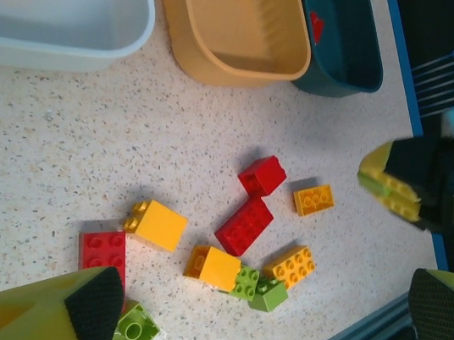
(1) Suppose a hand presses on the camera-view right side of the yellow brick at [154, 223] and shoves it sideways; will the yellow brick at [154, 223] go away from the gripper or toward the gripper?
Solution: away from the gripper
(2) To slide the yellow brick at [154, 223] toward the centre of the photo, which side of it should you push on, right or left?
Solution: left
